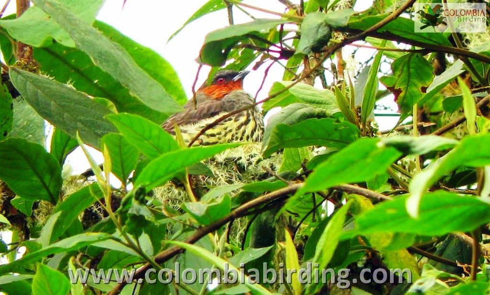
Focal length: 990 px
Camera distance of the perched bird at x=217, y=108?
49.4 inches
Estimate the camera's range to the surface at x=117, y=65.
25.9 inches
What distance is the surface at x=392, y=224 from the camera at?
22.2 inches
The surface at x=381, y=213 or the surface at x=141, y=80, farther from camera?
the surface at x=141, y=80
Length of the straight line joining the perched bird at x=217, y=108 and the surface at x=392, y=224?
27.8 inches
